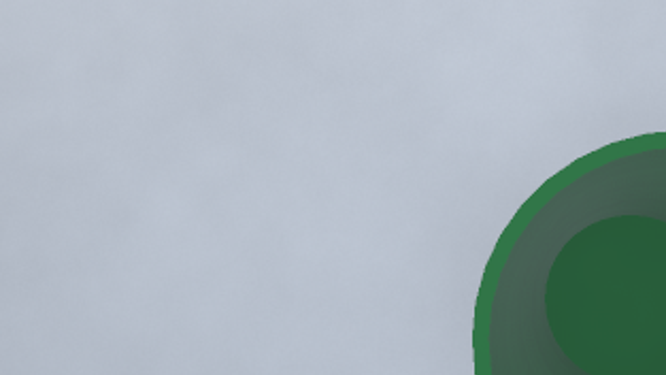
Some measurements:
Query: Estimate the real-world distance between the surface at (430, 47) and the surface at (437, 86). In m, please.
Result: about 0.011 meters
Query: Which has the lower depth value, the surface at (318, 5) or the surface at (652, 186)?
Result: the surface at (652, 186)
Query: How far does the camera sit from the surface at (437, 86) (m)?
Result: about 0.244 meters
Query: Quick one: depth of the surface at (418, 33) (m)?
Result: about 0.246 meters
Query: Need depth of the surface at (430, 47) from the camera. In m, please.
Result: about 0.245 meters
